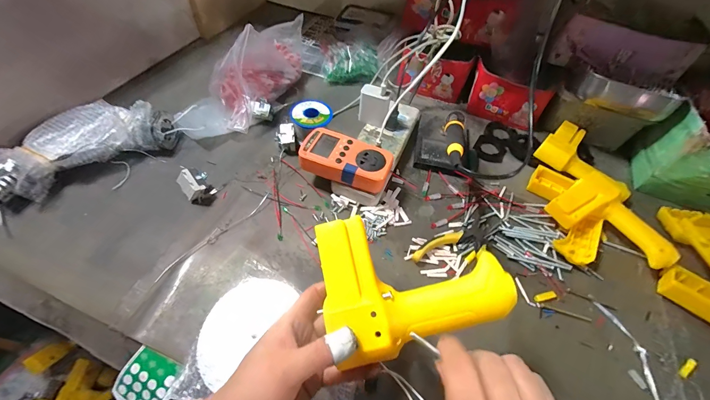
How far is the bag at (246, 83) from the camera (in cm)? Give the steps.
Edges: (301, 13), (204, 137)
Actual size ≈ 27.7 cm
Size in the image = √((301 - 204)² + (137 - 13)²) = 157 px
Focal length ≈ 300 px
Distance = focal length × actual size / size in the image = 300 × 27.7 / 157 = 52.9 cm
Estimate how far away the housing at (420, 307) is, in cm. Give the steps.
Edges: (324, 301), (517, 299)
Actual size ≈ 16.4 cm
Size in the image = √((517 - 324)² + (301 - 299)²) = 193 px
Distance = focal length × actual size / size in the image = 300 × 16.4 / 193 = 25.5 cm
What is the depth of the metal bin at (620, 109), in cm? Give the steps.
Edges: (538, 124), (685, 98)
Actual size ≈ 26.4 cm
Size in the image = √((685 - 538)² + (124 - 98)²) = 149 px
Distance = focal length × actual size / size in the image = 300 × 26.4 / 149 = 53.2 cm
